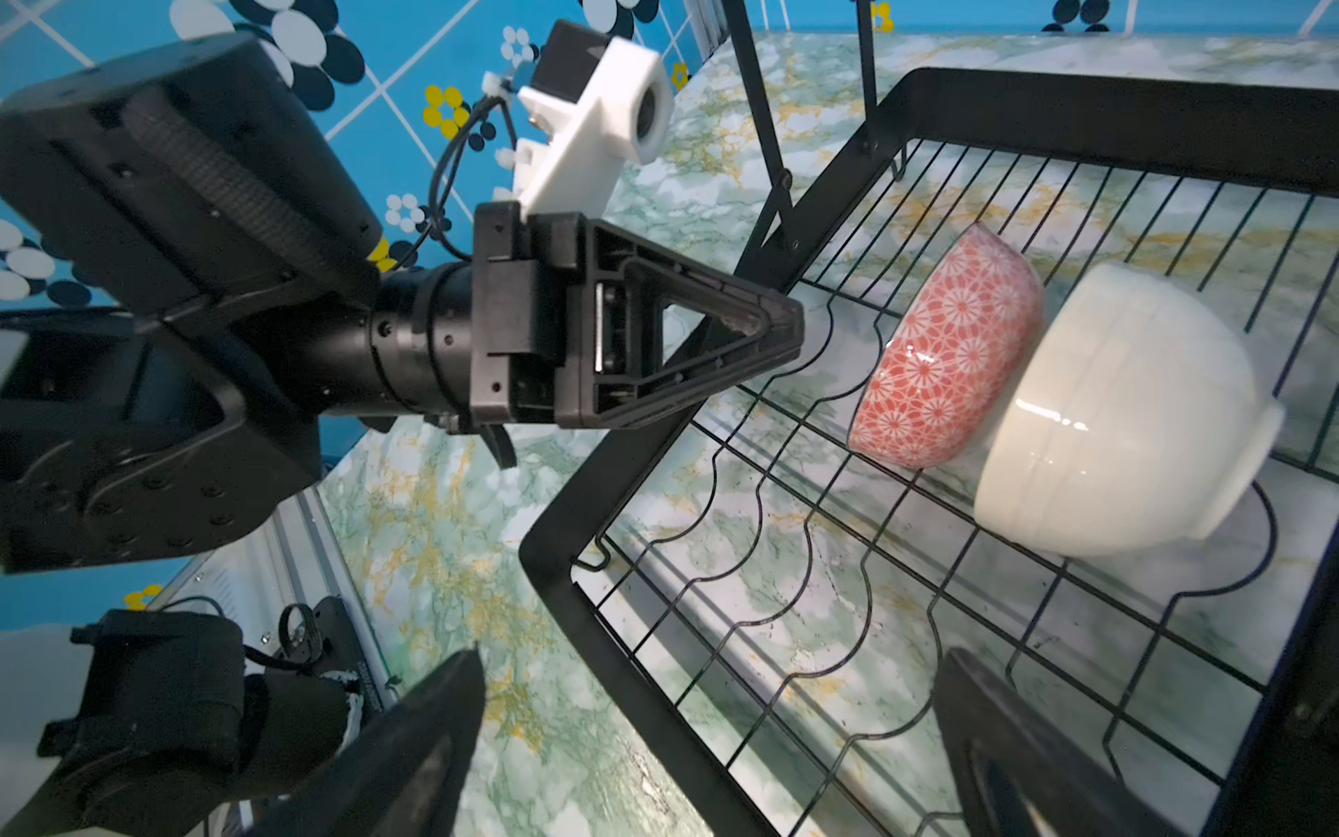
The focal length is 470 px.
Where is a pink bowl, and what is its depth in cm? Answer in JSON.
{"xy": [969, 329], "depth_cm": 18.3}
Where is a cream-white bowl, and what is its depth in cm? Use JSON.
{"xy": [1141, 423], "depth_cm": 15.1}
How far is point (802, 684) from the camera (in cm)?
24.0
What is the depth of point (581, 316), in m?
0.17
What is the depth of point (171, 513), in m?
0.16
